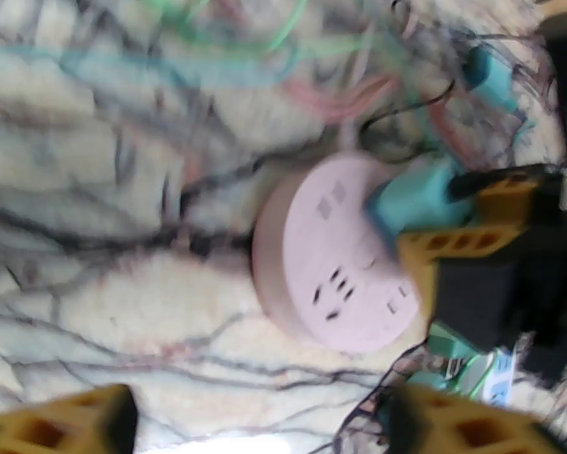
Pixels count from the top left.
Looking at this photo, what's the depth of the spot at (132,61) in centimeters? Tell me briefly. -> Around 18.2 cm.
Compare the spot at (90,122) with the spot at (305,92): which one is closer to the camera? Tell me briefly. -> Looks like the spot at (90,122).
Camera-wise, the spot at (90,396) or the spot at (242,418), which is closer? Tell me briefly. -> The spot at (90,396) sits closer.
